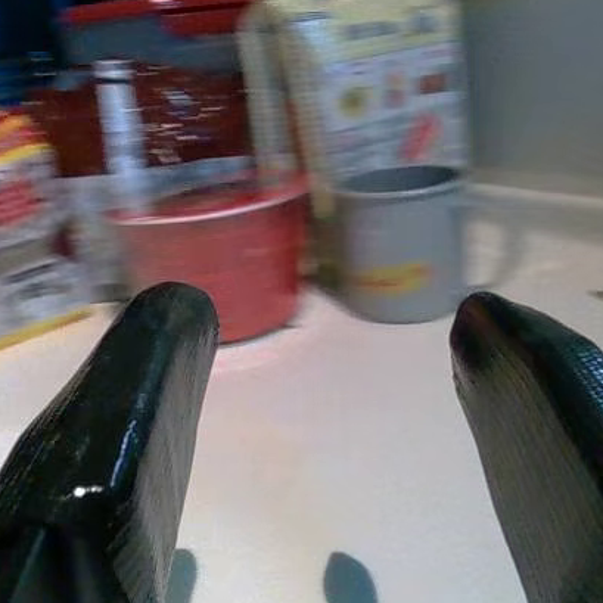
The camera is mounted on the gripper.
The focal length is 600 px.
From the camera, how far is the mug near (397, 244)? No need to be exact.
34 centimeters.
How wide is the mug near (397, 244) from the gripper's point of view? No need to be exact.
8 centimeters.
